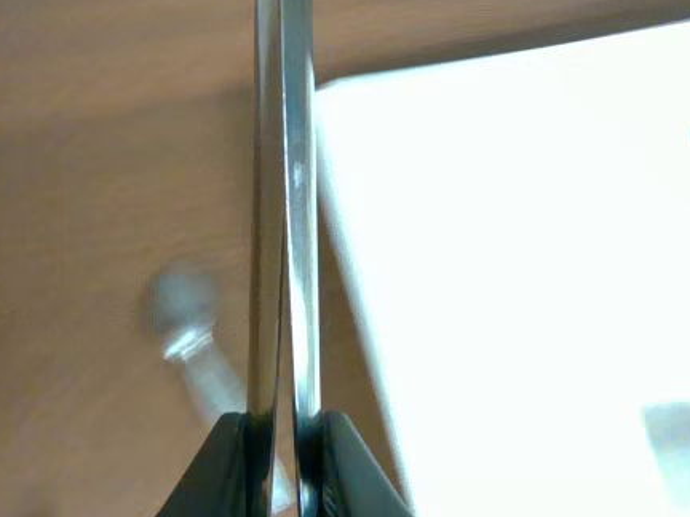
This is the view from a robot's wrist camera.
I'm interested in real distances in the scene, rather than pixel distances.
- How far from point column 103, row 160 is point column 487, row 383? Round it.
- about 0.23 m
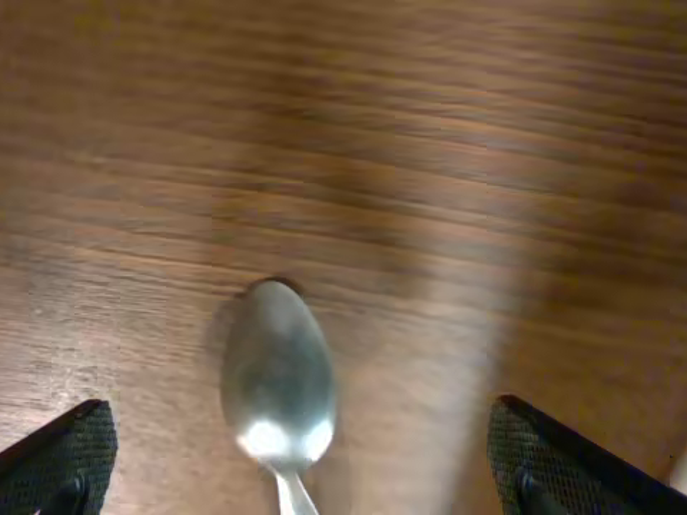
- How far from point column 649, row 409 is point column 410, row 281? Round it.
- about 0.08 m
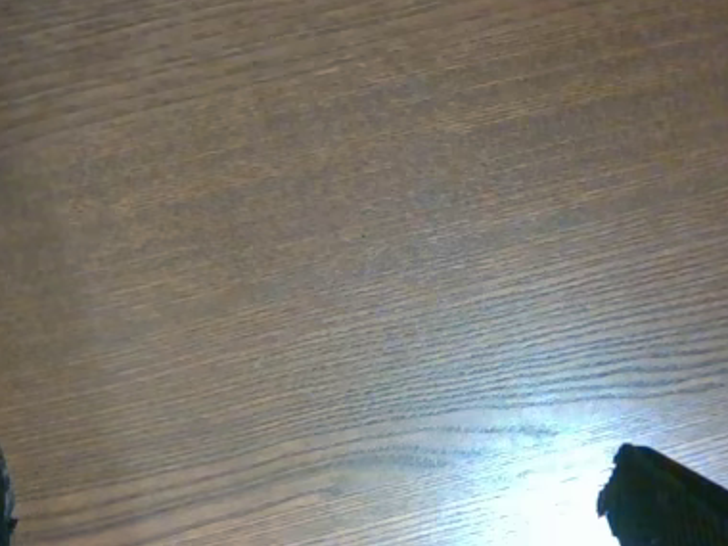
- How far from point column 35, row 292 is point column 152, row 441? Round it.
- about 0.08 m
